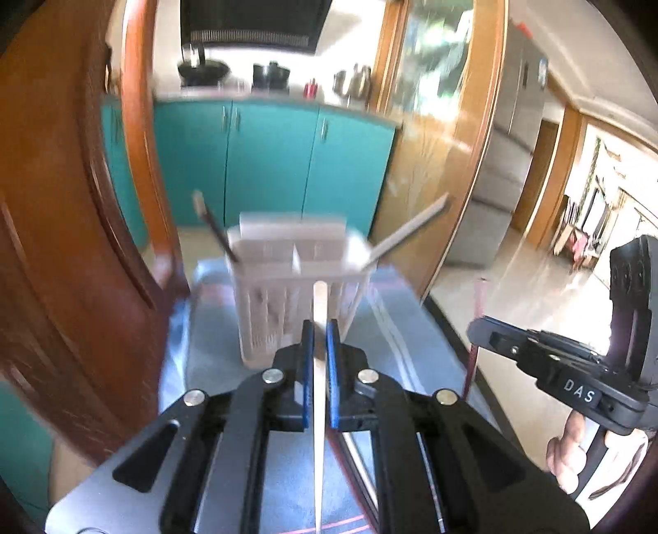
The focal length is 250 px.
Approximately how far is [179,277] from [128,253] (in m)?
0.139

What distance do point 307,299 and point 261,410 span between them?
0.606ft

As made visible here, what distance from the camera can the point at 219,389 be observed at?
0.255m

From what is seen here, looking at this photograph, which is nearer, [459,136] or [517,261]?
[459,136]

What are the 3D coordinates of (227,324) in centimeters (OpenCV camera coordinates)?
(-12.9, 8.4, 33.5)

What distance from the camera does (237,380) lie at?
0.907 ft

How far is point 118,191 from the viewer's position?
2.510 ft

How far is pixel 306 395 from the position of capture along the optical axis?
0.075 meters

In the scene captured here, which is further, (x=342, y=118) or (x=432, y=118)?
(x=342, y=118)

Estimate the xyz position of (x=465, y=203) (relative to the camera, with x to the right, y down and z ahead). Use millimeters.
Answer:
(528, -220, 781)

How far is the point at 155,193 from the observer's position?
0.254m

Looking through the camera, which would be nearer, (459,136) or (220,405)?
(220,405)

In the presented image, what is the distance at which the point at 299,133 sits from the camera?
112.2 cm

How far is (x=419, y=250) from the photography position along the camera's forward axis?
1058mm

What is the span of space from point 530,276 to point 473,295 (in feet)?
3.991

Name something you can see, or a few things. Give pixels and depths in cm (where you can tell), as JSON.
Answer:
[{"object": "white slotted utensil holder", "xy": [288, 304], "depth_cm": 24.8}, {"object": "dark-handled utensil", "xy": [214, 226]}, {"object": "thin white stick", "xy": [319, 411], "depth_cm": 11.0}, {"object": "blue striped cloth", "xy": [395, 345], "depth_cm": 35.0}]

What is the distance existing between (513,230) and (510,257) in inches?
59.54

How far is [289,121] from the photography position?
3.537 ft
